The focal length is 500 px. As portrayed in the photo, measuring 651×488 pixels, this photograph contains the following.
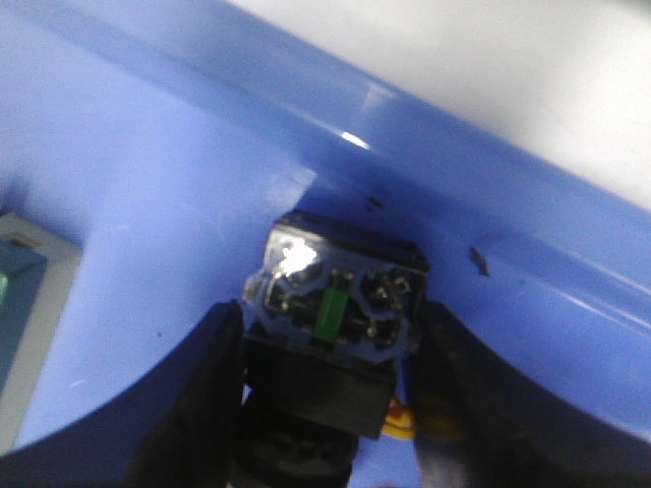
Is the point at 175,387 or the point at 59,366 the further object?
the point at 59,366

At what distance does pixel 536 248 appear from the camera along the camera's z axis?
4.53 inches

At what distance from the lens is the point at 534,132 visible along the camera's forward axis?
0.426ft

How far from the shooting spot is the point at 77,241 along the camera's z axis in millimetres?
146

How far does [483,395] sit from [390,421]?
0.05 metres

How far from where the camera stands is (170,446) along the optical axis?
0.236 ft

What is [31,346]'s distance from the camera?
14.6cm

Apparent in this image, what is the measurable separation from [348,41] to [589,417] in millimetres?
100

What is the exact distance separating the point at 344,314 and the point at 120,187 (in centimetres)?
7.6

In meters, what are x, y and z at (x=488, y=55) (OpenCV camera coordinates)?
(0.041, -0.042, 0.126)

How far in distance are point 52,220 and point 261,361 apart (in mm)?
79

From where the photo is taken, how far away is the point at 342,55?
0.13 meters

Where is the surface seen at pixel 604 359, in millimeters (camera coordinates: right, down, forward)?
(76, 38, 137)

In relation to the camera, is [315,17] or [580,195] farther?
[315,17]

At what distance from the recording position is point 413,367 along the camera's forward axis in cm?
11.6

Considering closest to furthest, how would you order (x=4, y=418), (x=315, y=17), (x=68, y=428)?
(x=68, y=428) → (x=315, y=17) → (x=4, y=418)

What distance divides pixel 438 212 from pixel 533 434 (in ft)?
0.21

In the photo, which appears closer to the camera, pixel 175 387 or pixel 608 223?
pixel 175 387

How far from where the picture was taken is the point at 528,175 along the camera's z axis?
10.3cm

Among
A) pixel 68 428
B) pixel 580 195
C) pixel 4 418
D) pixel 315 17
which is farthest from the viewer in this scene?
pixel 4 418

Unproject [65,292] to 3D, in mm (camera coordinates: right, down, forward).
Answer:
(-77, 21, 149)

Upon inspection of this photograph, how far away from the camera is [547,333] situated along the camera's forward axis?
5.38 inches

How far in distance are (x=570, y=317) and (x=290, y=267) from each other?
80 mm
